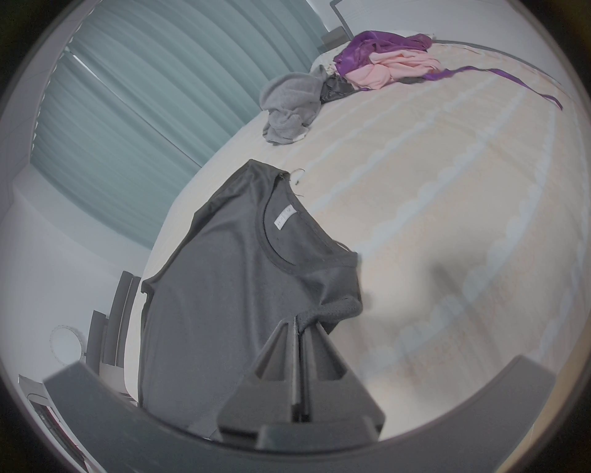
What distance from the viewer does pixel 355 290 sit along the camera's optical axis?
0.109m

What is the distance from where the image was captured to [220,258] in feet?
0.775

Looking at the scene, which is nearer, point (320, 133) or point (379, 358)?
point (379, 358)

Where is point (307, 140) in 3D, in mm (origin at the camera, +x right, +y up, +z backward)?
(24, 183, -278)

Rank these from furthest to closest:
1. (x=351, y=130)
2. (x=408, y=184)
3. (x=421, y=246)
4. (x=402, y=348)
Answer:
(x=351, y=130)
(x=408, y=184)
(x=421, y=246)
(x=402, y=348)

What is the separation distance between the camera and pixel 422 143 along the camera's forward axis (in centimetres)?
13.6

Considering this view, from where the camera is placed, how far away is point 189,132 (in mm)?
1116

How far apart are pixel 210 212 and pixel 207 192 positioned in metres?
0.253

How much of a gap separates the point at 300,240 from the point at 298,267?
0.030 metres

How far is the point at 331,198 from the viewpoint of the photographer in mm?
175

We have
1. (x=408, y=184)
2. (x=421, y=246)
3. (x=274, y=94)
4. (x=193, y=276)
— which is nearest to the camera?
(x=421, y=246)

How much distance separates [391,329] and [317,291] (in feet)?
0.204

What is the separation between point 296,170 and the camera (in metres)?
0.244

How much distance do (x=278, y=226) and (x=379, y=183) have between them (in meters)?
0.123

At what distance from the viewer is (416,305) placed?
87mm

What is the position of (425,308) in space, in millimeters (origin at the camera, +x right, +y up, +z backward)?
(87, -48, -82)

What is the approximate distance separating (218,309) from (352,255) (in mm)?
177

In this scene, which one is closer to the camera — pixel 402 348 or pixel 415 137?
pixel 402 348

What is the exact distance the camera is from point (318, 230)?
0.529 feet

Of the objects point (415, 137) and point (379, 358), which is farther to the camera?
point (415, 137)

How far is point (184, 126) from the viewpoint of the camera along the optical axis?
105.8cm

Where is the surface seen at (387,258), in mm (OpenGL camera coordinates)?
(72, -17, -113)

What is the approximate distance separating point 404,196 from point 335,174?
90mm
